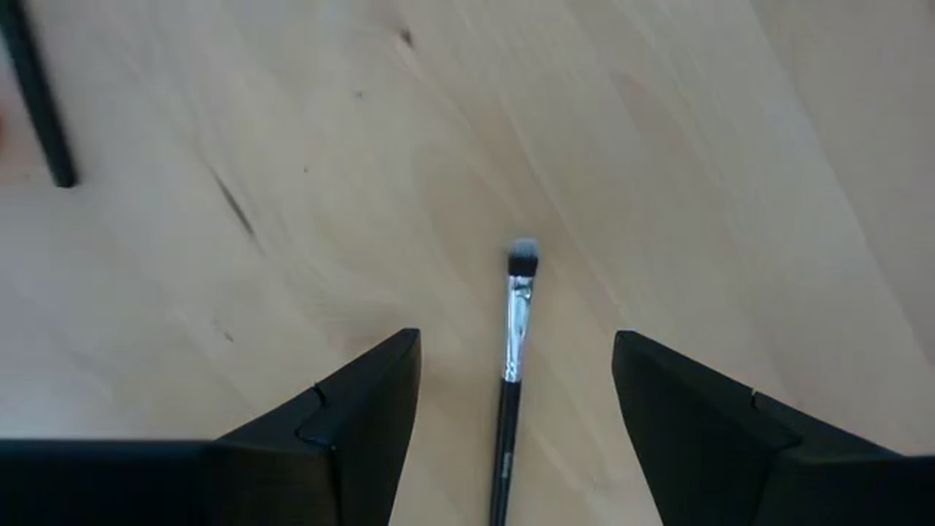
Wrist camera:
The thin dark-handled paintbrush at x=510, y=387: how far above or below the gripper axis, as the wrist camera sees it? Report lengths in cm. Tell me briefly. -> Looks like 5.0 cm down.
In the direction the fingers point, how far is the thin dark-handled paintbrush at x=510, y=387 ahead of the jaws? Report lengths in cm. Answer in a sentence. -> The thin dark-handled paintbrush at x=510, y=387 is 5.9 cm ahead.
